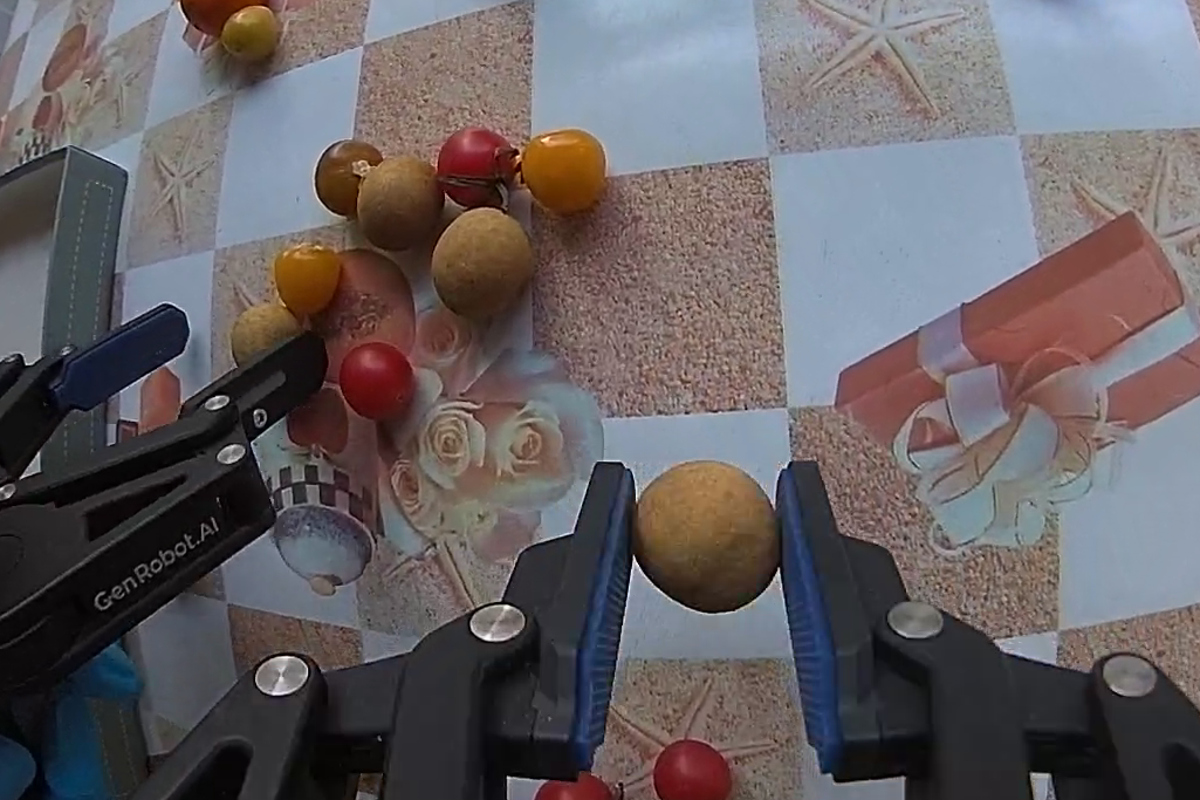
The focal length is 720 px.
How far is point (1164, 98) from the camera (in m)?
0.16
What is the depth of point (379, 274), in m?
0.20
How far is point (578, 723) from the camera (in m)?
0.06
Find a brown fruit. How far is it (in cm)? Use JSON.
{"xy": [706, 537], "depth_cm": 10.2}
